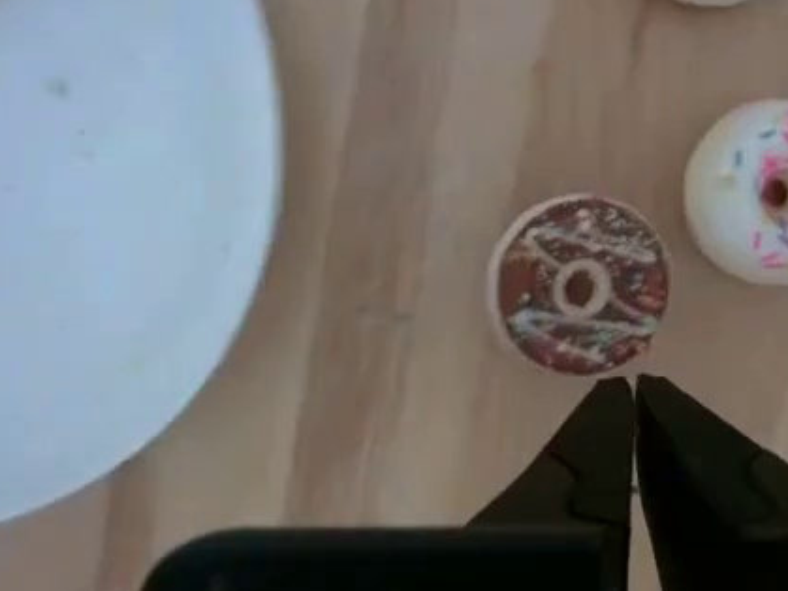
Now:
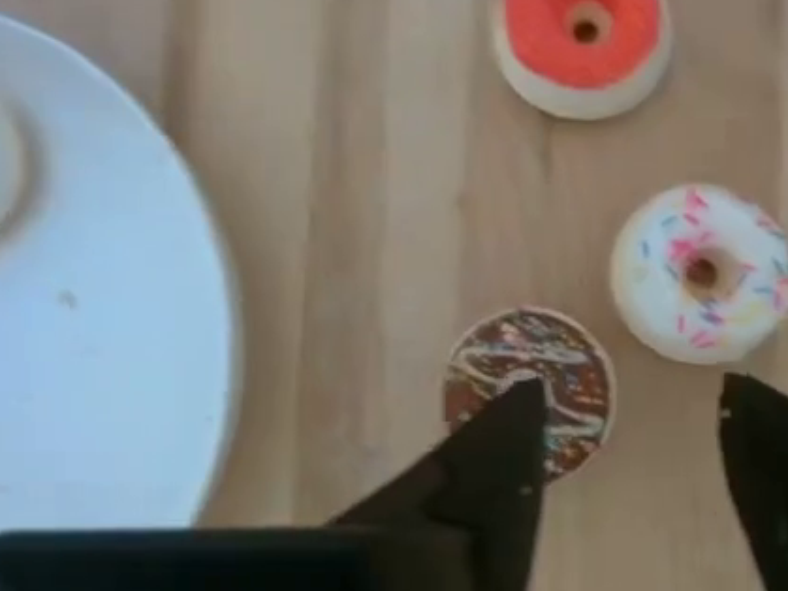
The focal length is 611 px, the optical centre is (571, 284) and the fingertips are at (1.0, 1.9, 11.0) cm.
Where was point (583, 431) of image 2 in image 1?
[639, 331]
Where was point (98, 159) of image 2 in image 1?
out of view
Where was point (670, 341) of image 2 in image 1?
[735, 255]
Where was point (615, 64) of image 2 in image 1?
out of view
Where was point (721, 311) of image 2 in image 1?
out of view
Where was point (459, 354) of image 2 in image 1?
[527, 233]
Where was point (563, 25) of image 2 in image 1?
out of view
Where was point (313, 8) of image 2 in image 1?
out of view
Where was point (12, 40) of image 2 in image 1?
out of view
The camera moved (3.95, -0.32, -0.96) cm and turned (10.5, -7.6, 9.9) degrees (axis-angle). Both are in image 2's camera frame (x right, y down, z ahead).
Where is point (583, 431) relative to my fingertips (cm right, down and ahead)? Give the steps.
Match in image 1: (639, 331)
Lens distortion: small
Without the rotation = (639, 331) rotated by (-10.5, 7.6, -9.9) degrees = (744, 428)
Shift in x = 744 − 583 = 161 px
Pixels from centre = 744 − 571 = 173 px
Depth = (focal length × move right − pixels from centre × move ahead) / shift = (611 × 3.95 − 173 × (-0.96)) / 161 = (2413.45 − (-166.08)) / 161 = 2579.53 / 161 = 16.0 cm
Right of the camera = (x − centre x) × depth / focal length = (583 − 571) × 16.0 / 611 = 0.3 cm
Down from the camera = (y − centre y) × depth / focal length = (431 − 284) × 16.0 / 611 = 3.8 cm
Offset = (right, down, depth) − fingertips = (0.3, 3.8, 16.0) − (1.0, 1.9, 11.0) = (-0.7, 1.9, 5.0) cm
Would closing now pinch that exact spot? no
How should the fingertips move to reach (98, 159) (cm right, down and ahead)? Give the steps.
Match in image 1: out of view, so can't triangulate
Depth ≈ 17.3 cm
Right of the camera ≈ -13.6 cm
Down from the camera ≈ -3.6 cm
Offset = (right, down, depth) − fingertips = (-13.6, -3.6, 17.3) − (1.0, 1.9, 11.0) = (-14.6, -5.5, 6.3) cm
Would closing now pinch that exact spot? no
